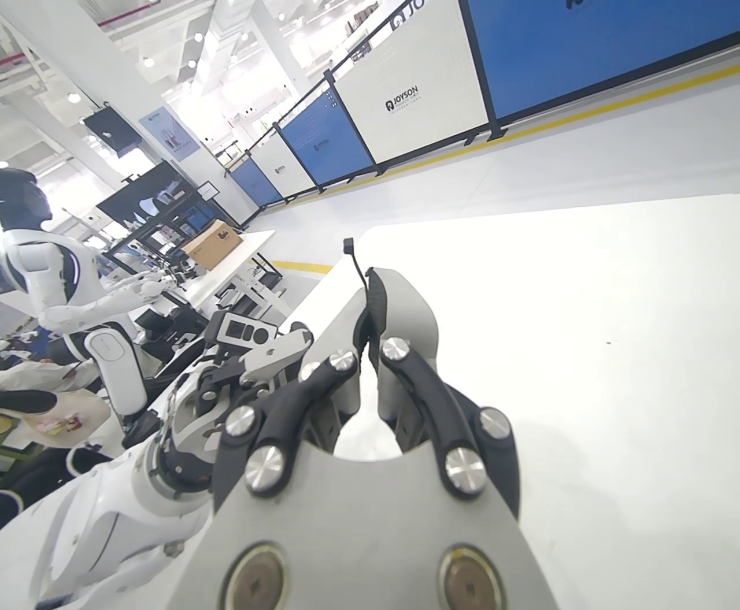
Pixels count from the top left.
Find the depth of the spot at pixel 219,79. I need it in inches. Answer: ~165.1 in
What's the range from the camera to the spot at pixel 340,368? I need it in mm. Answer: ~82 mm
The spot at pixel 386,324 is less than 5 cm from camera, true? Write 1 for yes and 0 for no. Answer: 0
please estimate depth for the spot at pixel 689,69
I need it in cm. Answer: ~147.4 cm
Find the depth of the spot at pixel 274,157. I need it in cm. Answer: ~375.3 cm
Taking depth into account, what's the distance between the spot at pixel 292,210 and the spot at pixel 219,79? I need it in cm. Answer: ~252.7 cm
